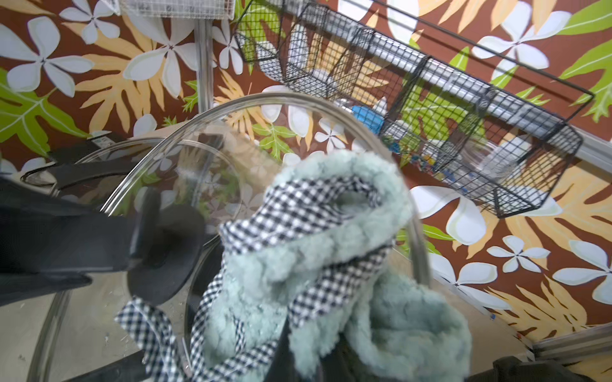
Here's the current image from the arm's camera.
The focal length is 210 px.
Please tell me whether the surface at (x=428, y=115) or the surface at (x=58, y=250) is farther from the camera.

The surface at (x=428, y=115)

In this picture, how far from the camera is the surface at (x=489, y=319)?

553 millimetres

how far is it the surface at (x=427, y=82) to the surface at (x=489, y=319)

576 millimetres

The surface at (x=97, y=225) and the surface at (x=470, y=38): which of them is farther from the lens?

The surface at (x=470, y=38)

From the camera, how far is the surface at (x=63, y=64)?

461 millimetres

